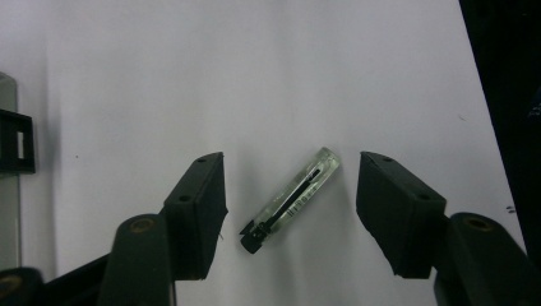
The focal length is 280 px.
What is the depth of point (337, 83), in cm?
12.3
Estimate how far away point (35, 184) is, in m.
0.127
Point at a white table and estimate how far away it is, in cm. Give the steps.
Position in the image: (255, 77)
Endpoints: (38, 153), (498, 153)
Size in the image = 498 - 38 = 460 px
Actual size ~ 20.4 cm
Distance = focal length * actual size / size in the image = 280 * 20.4 / 460 = 12.4 cm
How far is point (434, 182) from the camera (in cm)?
11.4
